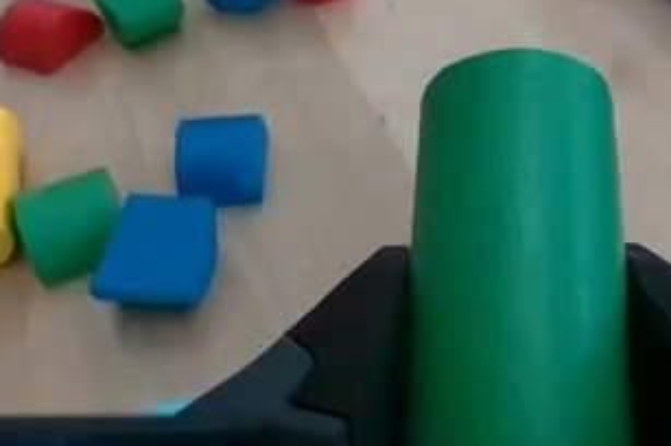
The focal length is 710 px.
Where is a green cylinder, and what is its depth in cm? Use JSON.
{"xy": [516, 444], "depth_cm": 7.6}
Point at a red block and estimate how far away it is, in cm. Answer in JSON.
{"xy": [46, 29], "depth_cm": 31.0}
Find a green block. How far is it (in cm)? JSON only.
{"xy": [66, 210], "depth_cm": 23.5}
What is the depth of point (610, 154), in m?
0.101
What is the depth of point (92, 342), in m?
0.223
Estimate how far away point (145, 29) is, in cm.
32.4
